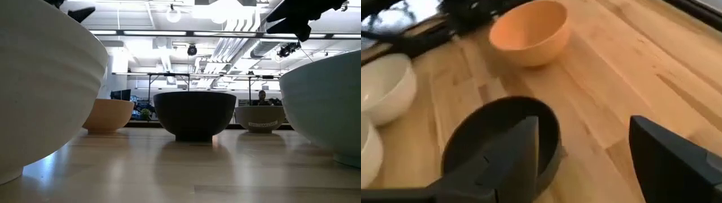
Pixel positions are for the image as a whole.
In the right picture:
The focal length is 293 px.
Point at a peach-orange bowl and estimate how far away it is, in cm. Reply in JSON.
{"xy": [529, 31], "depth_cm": 59.2}
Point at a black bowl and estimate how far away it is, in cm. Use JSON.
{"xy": [490, 119], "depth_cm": 41.5}
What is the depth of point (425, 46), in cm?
70.8
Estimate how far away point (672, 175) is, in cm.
7.5
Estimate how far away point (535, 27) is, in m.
0.590
